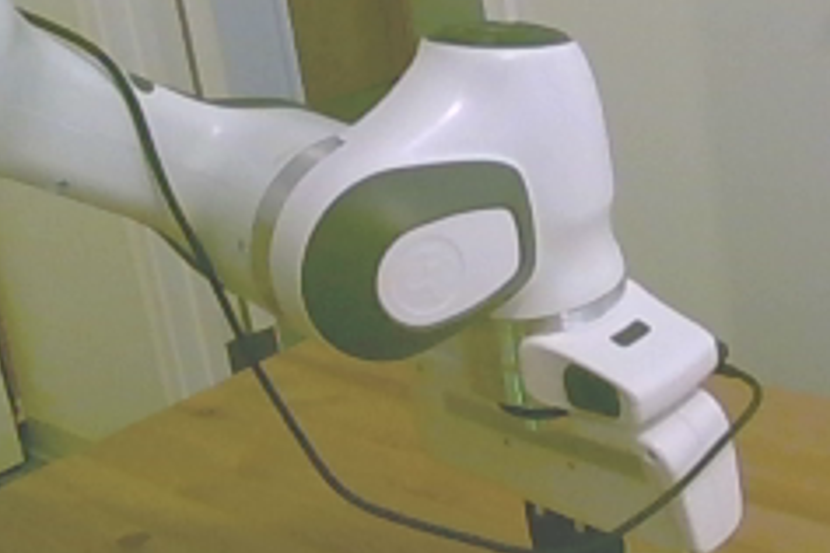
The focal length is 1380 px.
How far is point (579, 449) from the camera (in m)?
0.680
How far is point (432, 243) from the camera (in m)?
0.573
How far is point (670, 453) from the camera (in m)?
0.627
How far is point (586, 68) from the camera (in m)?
0.634
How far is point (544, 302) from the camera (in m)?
0.640
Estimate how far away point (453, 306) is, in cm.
58.5
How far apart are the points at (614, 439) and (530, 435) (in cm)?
5.7
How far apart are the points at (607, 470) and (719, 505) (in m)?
0.057
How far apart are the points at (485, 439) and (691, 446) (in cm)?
13.8
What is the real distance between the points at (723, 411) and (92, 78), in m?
0.323
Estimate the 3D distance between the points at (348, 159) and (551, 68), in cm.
10.0
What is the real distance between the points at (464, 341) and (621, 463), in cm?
9.6
